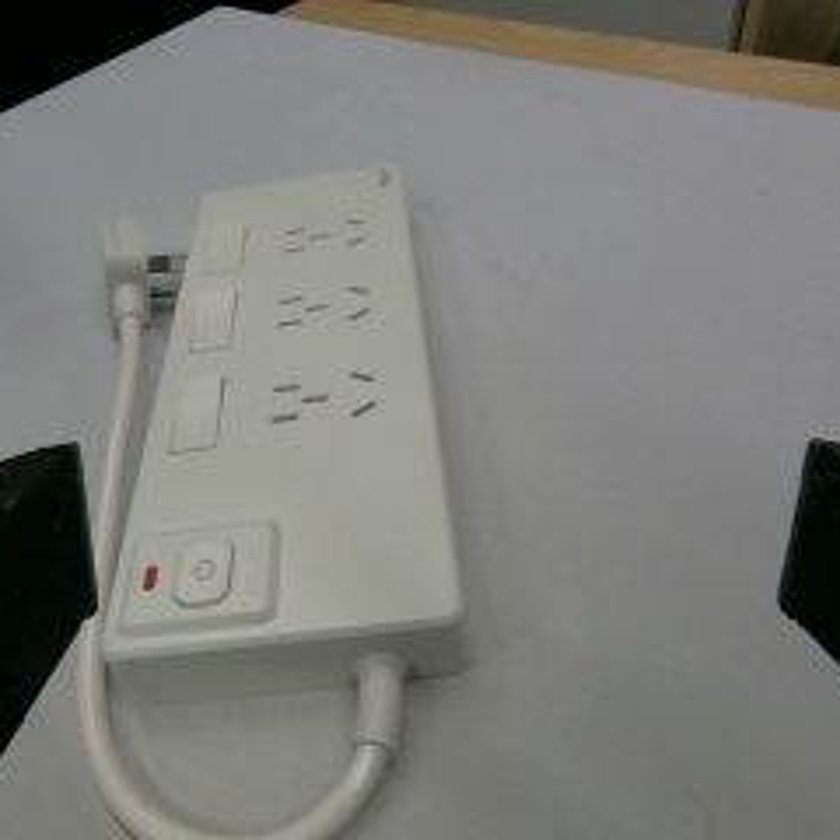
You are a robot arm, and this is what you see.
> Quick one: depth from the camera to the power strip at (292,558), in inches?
about 7.3 inches
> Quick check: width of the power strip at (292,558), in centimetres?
about 8.3 centimetres
